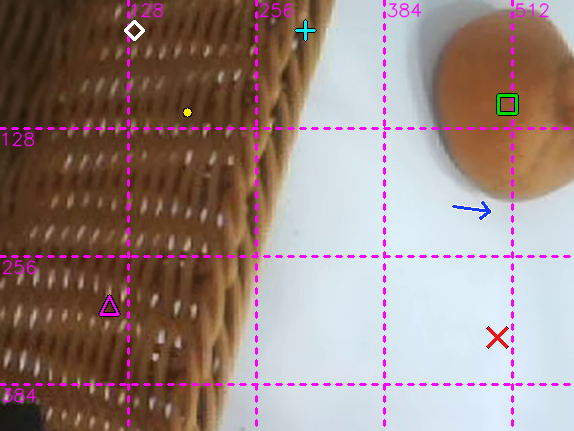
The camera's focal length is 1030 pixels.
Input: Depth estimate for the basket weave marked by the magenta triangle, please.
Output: approx. 0.257 metres
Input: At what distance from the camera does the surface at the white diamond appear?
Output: approx. 0.288 metres
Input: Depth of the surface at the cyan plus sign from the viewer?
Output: approx. 0.251 metres
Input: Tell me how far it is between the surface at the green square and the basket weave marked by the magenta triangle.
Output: approx. 0.226 metres
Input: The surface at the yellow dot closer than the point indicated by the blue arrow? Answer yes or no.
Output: yes
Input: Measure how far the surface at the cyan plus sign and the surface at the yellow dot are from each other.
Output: approx. 0.036 metres
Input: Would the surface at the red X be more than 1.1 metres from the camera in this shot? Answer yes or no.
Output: no
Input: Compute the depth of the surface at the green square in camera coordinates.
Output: approx. 0.424 metres
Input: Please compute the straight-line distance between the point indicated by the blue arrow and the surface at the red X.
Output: approx. 0.059 metres
